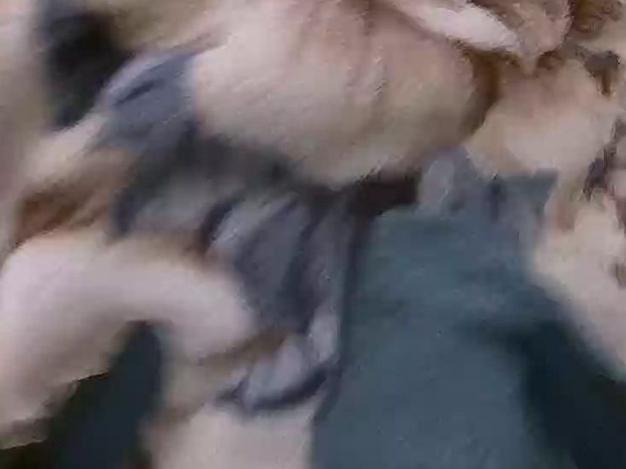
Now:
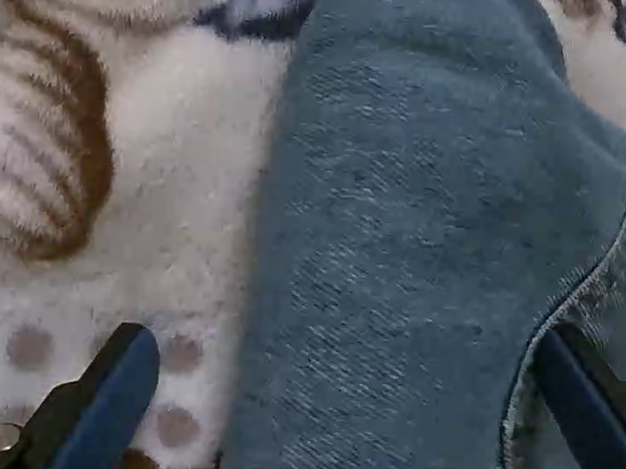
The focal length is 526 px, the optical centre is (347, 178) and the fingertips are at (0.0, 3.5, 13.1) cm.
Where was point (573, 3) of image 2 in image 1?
out of view
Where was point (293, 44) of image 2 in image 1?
[312, 411]
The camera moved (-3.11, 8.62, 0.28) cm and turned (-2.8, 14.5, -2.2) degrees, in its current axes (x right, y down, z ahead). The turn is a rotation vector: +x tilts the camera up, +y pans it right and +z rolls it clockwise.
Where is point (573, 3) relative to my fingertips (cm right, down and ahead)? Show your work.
Same point in image 1: out of view, so can't triangulate
Depth ≈ 17.2 cm
Right of the camera ≈ 8.3 cm
Down from the camera ≈ -6.4 cm
Offset = (right, down, depth) - fingertips = (8.3, -6.4, 17.2) - (0.0, 3.5, 13.1) = (8.3, -9.9, 4.1) cm
Between the fingers? no
